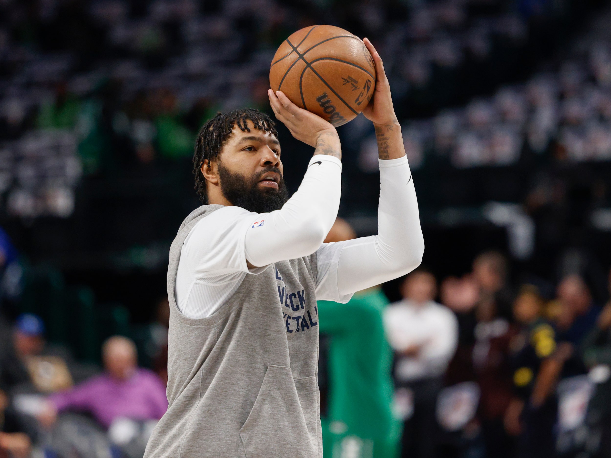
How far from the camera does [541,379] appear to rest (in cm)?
1334

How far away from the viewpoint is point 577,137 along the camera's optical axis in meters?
19.2

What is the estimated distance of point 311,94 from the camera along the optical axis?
15.8 feet

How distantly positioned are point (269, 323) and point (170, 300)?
0.31 meters

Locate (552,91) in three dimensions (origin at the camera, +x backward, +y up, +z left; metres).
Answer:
(-22.62, 2.00, -3.59)

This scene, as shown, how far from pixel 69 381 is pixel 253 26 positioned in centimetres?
1634

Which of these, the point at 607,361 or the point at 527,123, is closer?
the point at 607,361

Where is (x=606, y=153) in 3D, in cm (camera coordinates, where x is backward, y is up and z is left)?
(-1822, 89, -352)

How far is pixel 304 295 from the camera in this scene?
4598mm

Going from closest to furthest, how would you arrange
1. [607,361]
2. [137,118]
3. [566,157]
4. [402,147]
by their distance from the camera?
[402,147], [607,361], [566,157], [137,118]

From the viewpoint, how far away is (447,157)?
1816cm

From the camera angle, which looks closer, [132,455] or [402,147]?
[402,147]

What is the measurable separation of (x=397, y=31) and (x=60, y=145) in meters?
8.13

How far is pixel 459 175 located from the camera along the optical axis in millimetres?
17586

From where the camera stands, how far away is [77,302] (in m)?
17.0

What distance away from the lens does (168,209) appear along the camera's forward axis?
17929 millimetres

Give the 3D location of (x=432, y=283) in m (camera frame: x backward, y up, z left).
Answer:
(-14.82, -0.51, -1.21)

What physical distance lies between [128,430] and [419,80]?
41.5 ft

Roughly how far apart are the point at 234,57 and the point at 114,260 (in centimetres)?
1135

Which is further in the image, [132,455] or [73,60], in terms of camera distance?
[73,60]

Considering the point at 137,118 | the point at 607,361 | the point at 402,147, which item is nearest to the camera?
the point at 402,147

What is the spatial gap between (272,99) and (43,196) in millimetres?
14801

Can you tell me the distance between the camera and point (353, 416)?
9202 mm
